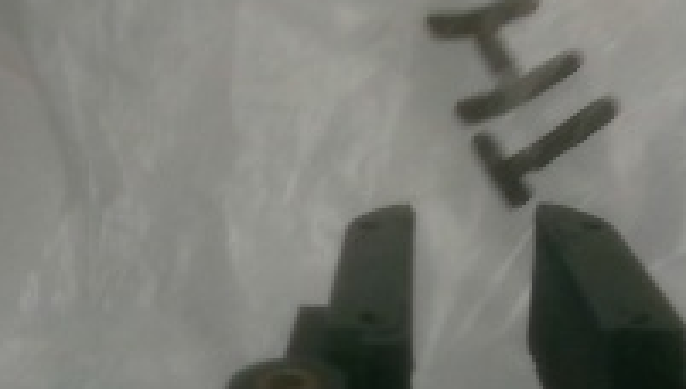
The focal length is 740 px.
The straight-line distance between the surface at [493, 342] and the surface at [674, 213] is 0.046 metres.
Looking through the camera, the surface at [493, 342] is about 0.146 metres away.
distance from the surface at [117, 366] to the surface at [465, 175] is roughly 0.088 metres
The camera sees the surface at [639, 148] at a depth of 0.156 metres.
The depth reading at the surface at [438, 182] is 0.164 metres.
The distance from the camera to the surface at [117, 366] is 0.168 metres.
